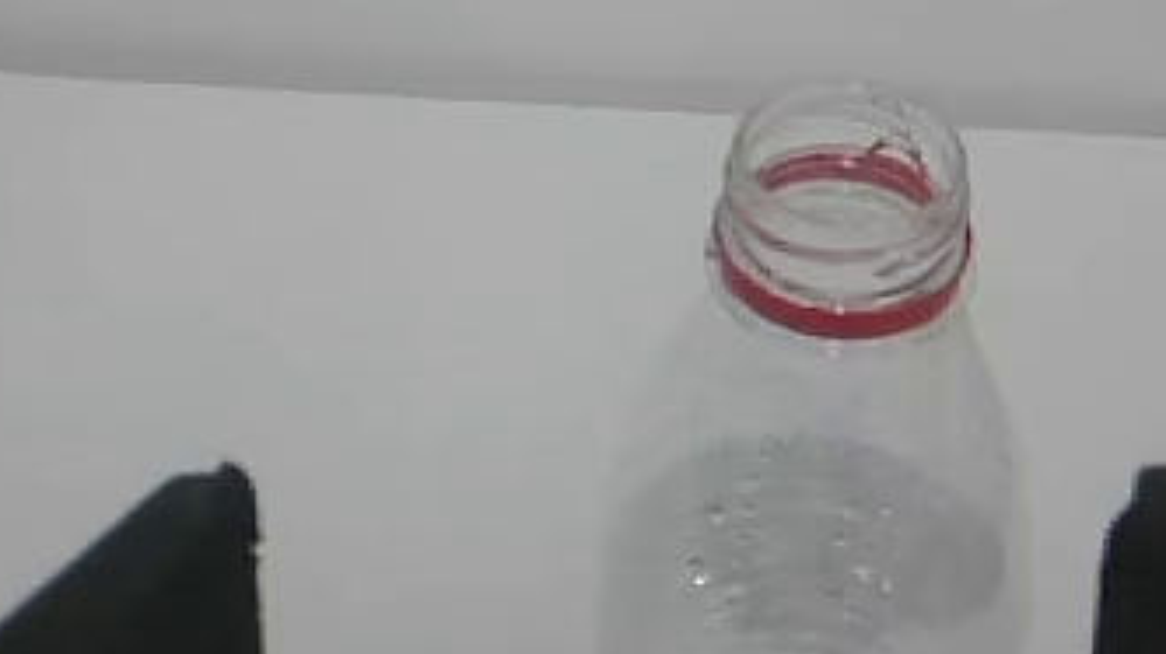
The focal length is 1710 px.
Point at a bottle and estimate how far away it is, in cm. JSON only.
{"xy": [810, 610], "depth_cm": 22.7}
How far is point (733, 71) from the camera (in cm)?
57.7
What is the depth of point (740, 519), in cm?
22.4
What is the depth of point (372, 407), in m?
0.47
